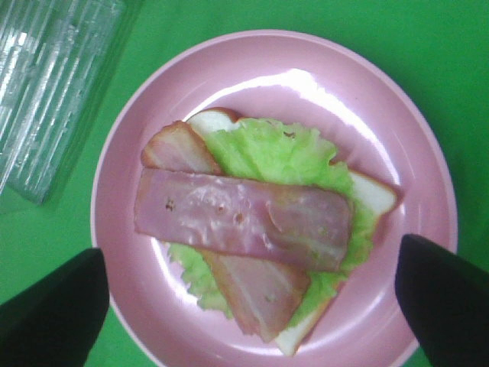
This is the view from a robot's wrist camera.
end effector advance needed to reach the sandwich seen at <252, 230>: 77 millimetres.
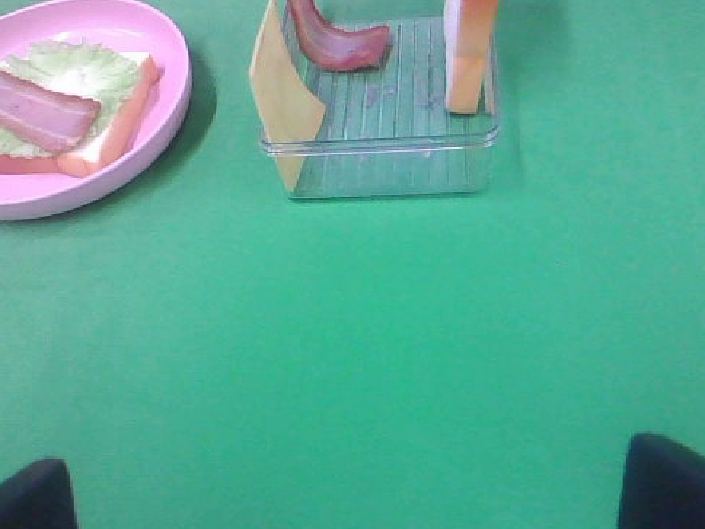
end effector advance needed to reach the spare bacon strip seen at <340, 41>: 440 millimetres.
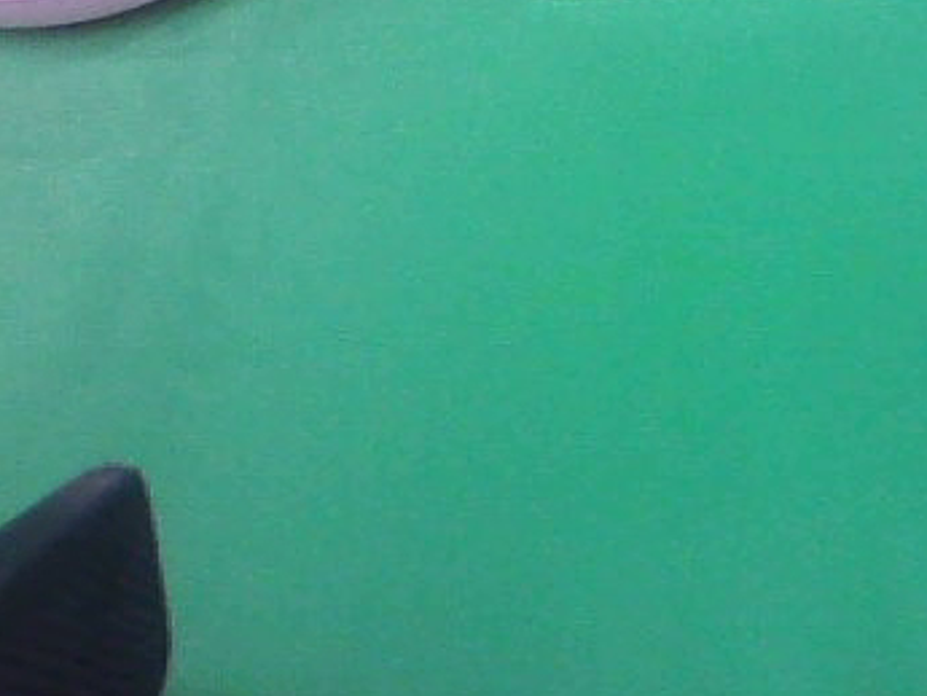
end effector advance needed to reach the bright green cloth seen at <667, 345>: 228 millimetres.
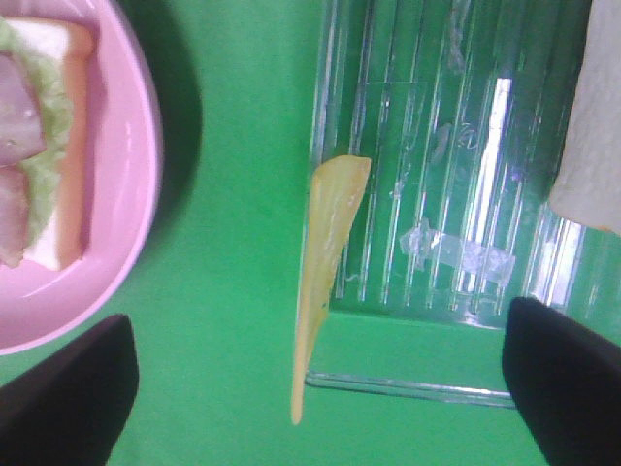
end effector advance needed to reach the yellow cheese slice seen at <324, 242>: 67 millimetres.
